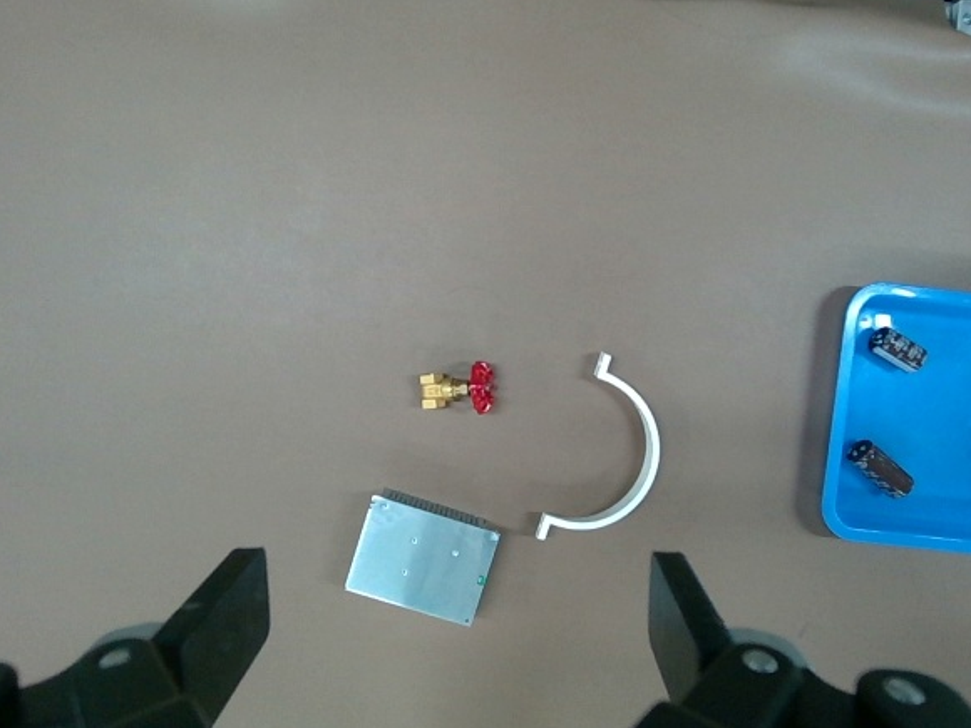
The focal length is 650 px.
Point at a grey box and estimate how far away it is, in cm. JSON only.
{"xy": [424, 553], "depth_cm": 63.2}
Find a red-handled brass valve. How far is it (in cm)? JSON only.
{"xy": [439, 389], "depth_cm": 64.3}
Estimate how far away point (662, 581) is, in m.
0.14
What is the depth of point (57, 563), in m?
0.66
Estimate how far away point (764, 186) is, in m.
0.67
